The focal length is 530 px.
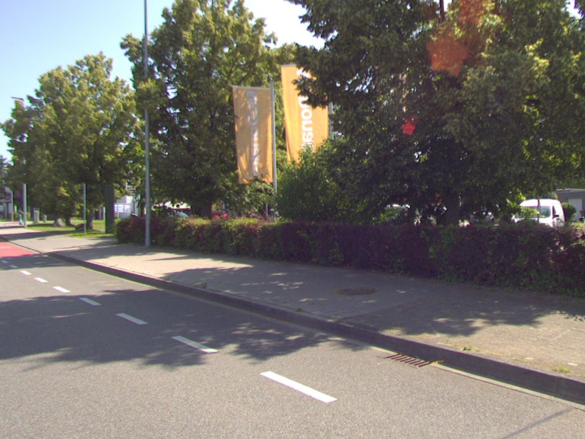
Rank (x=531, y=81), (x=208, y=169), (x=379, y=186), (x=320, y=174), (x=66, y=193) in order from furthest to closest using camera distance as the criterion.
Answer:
(x=66, y=193) > (x=208, y=169) > (x=320, y=174) > (x=379, y=186) > (x=531, y=81)

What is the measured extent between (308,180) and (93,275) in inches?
229

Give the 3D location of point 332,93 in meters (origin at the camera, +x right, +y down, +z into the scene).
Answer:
(0.85, -2.55, 10.92)

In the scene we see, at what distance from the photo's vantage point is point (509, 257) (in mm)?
7829

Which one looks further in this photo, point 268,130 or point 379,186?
point 268,130

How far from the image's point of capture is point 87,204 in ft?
122

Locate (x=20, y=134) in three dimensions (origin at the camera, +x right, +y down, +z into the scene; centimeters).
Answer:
(-1553, -482, 3254)

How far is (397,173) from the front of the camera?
1022 centimetres

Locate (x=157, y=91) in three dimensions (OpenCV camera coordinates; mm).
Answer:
(-4574, -4283, 18731)

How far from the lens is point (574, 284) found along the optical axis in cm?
708

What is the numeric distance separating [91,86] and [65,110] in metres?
2.38

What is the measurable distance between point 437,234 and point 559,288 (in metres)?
2.32

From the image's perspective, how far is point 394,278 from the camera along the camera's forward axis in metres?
9.45

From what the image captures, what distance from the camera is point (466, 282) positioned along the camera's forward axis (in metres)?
8.51

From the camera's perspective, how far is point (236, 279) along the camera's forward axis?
10.3 metres

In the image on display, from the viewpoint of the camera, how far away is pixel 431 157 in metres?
13.2

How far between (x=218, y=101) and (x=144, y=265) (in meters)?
7.34

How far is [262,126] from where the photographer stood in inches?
795

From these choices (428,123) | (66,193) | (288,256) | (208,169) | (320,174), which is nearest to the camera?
(428,123)

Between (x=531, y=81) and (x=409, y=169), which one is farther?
(x=409, y=169)

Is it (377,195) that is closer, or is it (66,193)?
(377,195)

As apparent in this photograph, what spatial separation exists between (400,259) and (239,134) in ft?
37.9

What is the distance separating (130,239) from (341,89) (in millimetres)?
14340
